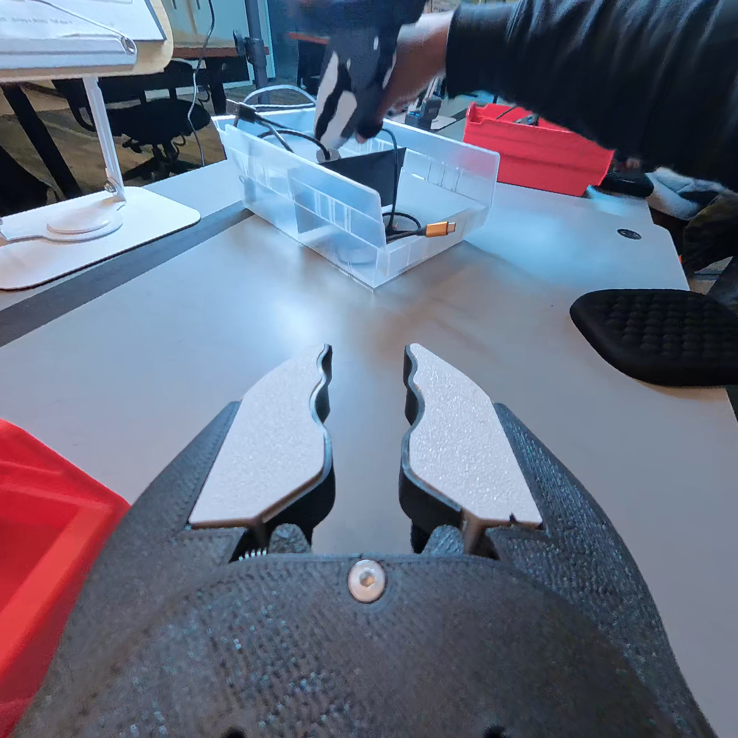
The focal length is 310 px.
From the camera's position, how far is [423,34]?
310 mm

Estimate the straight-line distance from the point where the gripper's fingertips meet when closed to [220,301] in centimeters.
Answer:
23.0

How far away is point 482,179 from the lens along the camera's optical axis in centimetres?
39.4

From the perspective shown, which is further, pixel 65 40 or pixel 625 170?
pixel 625 170

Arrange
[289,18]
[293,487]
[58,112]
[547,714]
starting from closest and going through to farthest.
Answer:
[547,714] < [293,487] < [289,18] < [58,112]

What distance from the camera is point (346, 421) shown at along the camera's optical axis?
0.754 ft

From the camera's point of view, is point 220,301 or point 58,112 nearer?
point 220,301

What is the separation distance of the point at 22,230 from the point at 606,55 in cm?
61.4

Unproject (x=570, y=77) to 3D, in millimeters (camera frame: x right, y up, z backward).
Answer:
(185, 267, -283)

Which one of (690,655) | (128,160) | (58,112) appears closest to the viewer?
(690,655)

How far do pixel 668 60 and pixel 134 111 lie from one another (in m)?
2.42

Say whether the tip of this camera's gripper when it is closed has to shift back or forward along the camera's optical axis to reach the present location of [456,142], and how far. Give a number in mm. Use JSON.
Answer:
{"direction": "forward", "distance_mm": 249}

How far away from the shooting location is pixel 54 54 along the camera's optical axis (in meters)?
0.27

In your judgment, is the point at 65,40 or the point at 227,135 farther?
the point at 227,135

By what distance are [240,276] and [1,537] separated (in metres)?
0.27

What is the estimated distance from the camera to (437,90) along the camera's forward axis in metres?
0.89

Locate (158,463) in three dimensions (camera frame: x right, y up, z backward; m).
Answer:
(-0.135, -0.061, -0.199)

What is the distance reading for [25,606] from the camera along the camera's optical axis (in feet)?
0.36

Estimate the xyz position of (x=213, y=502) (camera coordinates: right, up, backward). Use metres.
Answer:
(-0.033, -0.028, -0.065)

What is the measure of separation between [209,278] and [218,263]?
1.14 inches

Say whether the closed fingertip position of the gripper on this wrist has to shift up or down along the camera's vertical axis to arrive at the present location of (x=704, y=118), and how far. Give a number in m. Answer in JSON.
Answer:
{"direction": "up", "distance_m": 0.200}

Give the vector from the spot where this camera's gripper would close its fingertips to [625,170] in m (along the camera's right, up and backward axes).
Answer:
(0.588, 0.446, -0.564)

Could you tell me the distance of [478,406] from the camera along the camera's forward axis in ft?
0.30

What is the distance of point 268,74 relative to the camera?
4859 mm

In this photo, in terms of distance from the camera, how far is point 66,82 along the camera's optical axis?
136.2cm

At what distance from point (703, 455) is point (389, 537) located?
9.76 inches

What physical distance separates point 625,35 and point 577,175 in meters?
0.39
